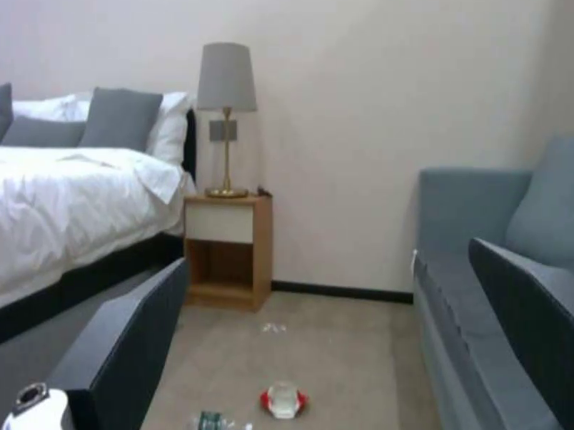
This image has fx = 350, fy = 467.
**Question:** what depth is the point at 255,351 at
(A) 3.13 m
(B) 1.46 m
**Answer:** (B)

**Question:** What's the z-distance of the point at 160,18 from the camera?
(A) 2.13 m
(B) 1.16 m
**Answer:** (A)

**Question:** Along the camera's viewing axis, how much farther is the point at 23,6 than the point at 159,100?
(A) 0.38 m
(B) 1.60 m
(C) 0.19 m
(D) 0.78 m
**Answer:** (A)

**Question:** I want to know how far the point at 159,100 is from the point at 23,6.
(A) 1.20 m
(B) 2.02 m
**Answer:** (A)

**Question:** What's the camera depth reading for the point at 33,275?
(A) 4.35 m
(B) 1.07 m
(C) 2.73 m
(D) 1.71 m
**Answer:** (B)

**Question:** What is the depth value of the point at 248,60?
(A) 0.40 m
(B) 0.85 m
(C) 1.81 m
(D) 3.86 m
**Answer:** (C)

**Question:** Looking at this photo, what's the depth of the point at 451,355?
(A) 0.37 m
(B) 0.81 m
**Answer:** (B)

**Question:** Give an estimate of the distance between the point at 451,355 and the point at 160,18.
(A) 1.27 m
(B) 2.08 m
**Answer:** (B)

